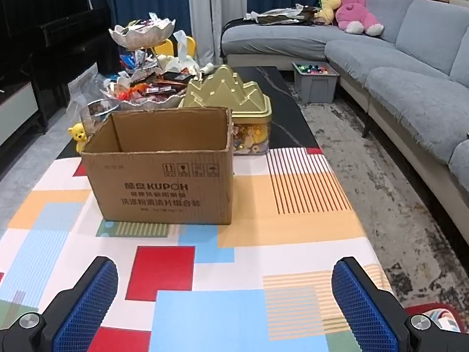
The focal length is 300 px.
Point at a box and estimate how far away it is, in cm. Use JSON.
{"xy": [152, 165], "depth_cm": 42.2}
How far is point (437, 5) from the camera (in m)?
1.35
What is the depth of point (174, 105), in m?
0.71
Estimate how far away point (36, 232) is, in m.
0.49
